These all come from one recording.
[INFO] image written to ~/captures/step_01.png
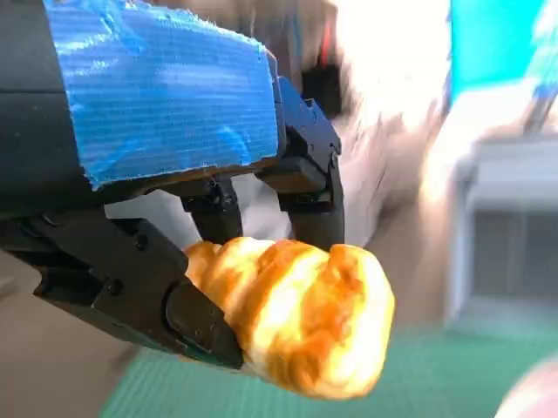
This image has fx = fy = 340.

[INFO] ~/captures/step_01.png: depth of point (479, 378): 24.6cm
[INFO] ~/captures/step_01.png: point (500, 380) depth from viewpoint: 24.2cm
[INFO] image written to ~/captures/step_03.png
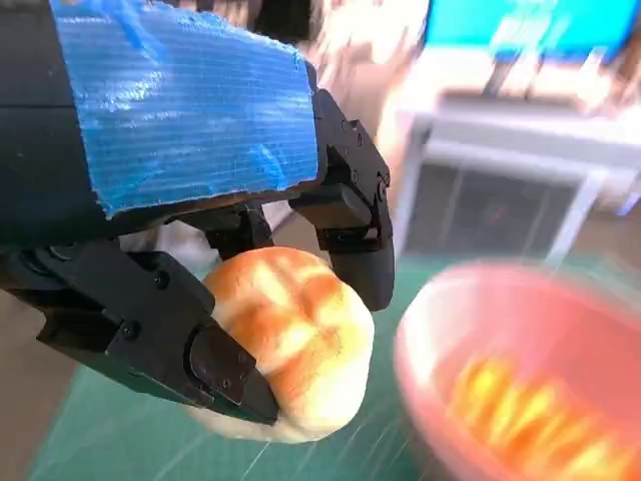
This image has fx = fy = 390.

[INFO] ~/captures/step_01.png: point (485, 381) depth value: 24.2cm
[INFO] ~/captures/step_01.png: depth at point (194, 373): 29.3cm
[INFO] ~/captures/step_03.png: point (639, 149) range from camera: 81.2cm
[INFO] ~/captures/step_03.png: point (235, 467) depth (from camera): 25.6cm
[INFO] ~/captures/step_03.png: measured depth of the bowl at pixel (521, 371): 29.6cm
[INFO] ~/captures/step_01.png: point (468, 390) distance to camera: 23.8cm
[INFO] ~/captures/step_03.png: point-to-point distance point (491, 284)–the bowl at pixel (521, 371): 7.0cm
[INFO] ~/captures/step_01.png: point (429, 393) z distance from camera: 24.1cm
